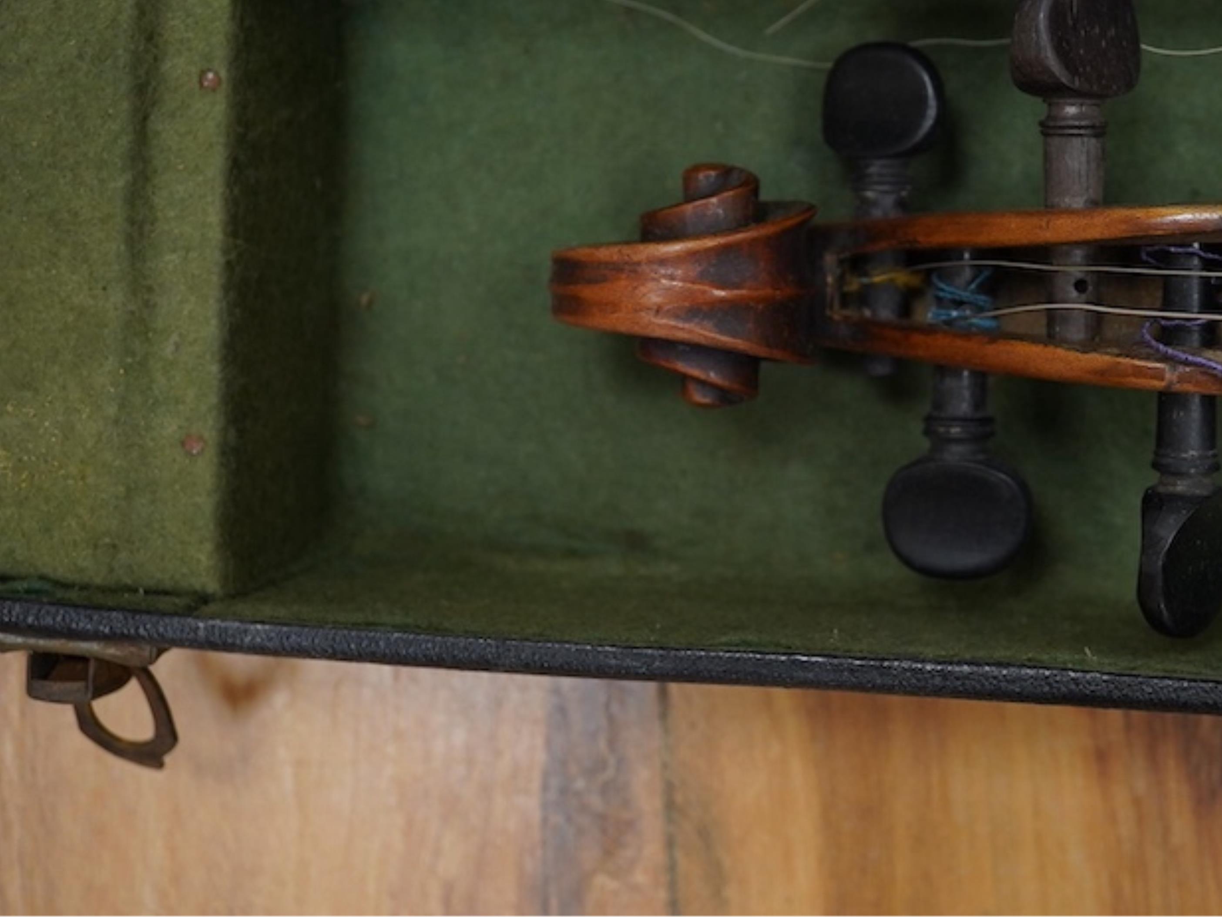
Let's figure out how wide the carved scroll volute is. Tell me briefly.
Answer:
To fit around the carved scroll volute, the fingers should spread 38 mm.
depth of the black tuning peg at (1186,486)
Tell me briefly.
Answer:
The black tuning peg at (1186,486) is at a depth of 343 mm.
